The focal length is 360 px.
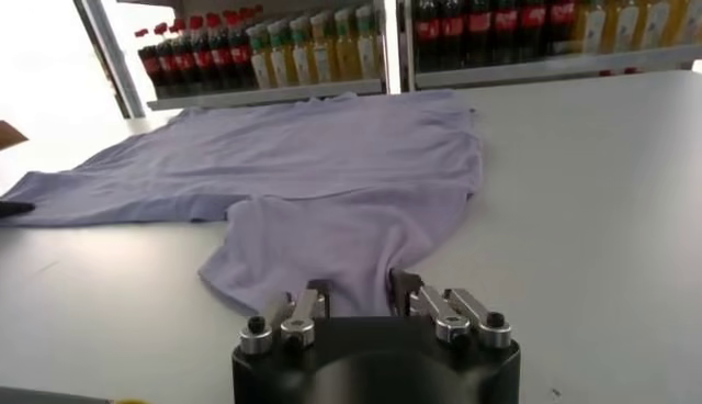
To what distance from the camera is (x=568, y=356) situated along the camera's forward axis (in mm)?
175

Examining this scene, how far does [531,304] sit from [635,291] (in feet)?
0.186

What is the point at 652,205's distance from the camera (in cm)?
25.2

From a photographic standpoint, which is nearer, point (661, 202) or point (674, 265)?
point (674, 265)

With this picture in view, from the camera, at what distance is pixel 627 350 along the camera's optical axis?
173 millimetres

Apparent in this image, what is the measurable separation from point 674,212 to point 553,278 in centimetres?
11.0

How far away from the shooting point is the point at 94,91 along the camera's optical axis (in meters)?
2.190

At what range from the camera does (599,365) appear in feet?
0.556

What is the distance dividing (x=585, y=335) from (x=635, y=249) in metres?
0.079

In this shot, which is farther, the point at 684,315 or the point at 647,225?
the point at 647,225

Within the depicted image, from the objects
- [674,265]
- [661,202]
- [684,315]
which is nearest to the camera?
[684,315]

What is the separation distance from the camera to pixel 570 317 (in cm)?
19.2

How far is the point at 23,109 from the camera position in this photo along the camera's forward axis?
7.796 ft

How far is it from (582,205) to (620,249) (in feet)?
0.157

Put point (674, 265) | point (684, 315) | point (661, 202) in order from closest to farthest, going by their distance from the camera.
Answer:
point (684, 315) < point (674, 265) < point (661, 202)

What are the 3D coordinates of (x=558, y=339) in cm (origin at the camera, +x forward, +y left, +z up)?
(18.2, -10.3, -6.7)

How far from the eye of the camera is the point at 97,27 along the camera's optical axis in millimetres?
1156

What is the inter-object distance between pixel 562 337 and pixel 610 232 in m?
0.096

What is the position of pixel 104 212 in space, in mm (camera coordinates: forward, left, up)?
(357, 247, -6)

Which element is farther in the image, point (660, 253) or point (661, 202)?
point (661, 202)

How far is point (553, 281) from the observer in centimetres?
21.2

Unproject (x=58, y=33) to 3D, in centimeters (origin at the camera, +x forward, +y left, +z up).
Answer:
(202.7, 166.2, 96.7)

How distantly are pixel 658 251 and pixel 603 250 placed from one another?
0.029m
